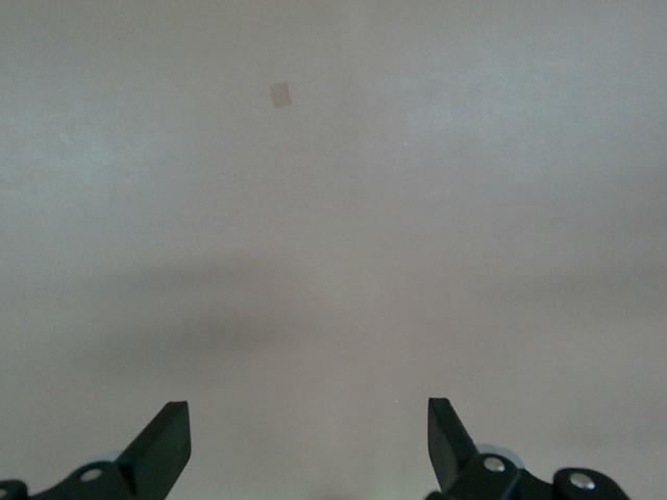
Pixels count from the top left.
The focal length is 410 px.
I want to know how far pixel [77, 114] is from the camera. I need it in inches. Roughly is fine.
roughly 21 inches
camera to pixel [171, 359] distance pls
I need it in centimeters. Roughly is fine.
roughly 60 centimeters
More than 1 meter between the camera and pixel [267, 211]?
no
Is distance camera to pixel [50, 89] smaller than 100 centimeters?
yes
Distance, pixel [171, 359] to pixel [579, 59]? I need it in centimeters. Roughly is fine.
roughly 70 centimeters
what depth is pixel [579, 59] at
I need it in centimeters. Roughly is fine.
roughly 52 centimeters
